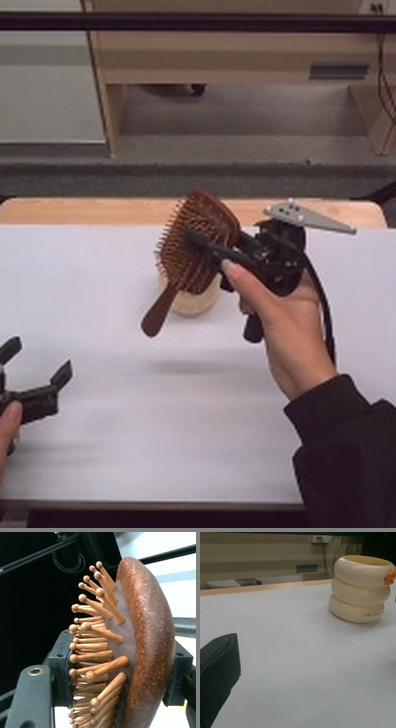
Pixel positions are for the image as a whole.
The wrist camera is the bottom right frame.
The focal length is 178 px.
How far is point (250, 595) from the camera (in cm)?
38.7
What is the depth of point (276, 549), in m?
1.39
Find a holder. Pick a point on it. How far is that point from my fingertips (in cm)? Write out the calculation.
Where the fingertips would meet: at (314, 641), depth ≈ 11.4 cm
Holder: at (362, 589), depth ≈ 28.0 cm
Ahead = object depth − fingertip depth = 28.0 − 11.4 = 16.6 cm
Right of the fingertips ≈ 9.0 cm
Down from the fingertips ≈ -7.2 cm
Straight-line distance = √(ahead² + right² + down²) = √(16.6² + 9.0² + (-7.2)²) = 20.2 cm
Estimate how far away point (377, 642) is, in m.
0.27
